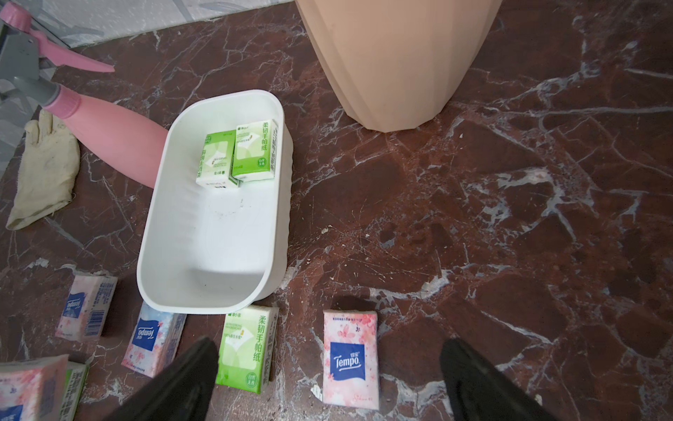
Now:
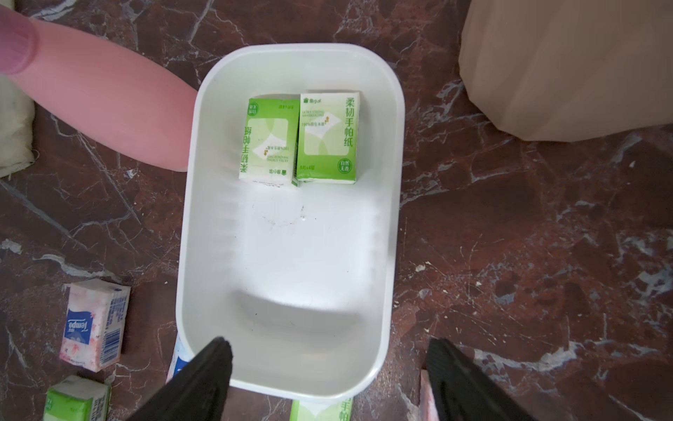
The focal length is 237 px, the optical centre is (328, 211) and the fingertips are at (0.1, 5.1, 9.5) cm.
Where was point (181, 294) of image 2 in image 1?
[141, 260]
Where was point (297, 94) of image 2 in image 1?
[236, 127]
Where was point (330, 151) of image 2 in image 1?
[252, 155]
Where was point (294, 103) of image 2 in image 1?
[233, 131]
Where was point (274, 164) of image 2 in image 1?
[217, 168]
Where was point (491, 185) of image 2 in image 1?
[368, 165]
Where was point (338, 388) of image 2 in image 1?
[239, 302]
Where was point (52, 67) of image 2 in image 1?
[86, 114]
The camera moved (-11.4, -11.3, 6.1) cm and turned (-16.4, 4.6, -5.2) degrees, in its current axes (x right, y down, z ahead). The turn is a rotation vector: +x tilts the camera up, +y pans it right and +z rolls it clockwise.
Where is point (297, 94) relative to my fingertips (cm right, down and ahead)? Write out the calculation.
In image 1: (236, 127)
Lens distortion: small
Without the rotation = (236, 127) rotated by (16.4, -4.6, 5.2) degrees = (208, 22)
Shift in x = 208 − 297 = -89 px
Pixels from centre = 208 − 328 = -120 px
Depth = (focal length × move right − pixels from centre × move ahead) ÷ shift = (237 × (-11.4) − (-120) × 6.1) ÷ (-89) = (-2701.8 − (-732)) ÷ (-89) = -1969.8 ÷ (-89) = 22.1 cm
Right of the camera ≈ -2.9 cm
Down from the camera ≈ -10.2 cm
Offset = (right, down, depth) − fingertips = (-2.9, -10.2, 22.1) − (0.1, 5.1, 9.5) = (-3.0, -15.3, 12.6) cm
Between the fingers? no
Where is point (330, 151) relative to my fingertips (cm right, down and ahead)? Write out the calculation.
In image 1: (252, 155)
Lens distortion: small
Without the rotation = (252, 155) rotated by (16.4, -4.6, 5.2) degrees = (229, 63)
Shift in x = 229 − 330 = -101 px
Pixels from centre = 229 − 328 = -99 px
Depth = (focal length × move right − pixels from centre × move ahead) ÷ shift = (237 × (-11.4) − (-99) × 6.1) ÷ (-101) = (-2701.8 − (-603.9)) ÷ (-101) = -2097.9 ÷ (-101) = 20.8 cm
Right of the camera ≈ 0.1 cm
Down from the camera ≈ -4.9 cm
Offset = (right, down, depth) − fingertips = (0.1, -4.9, 20.8) − (0.1, 5.1, 9.5) = (0.0, -10.0, 11.3) cm
Between the fingers? no
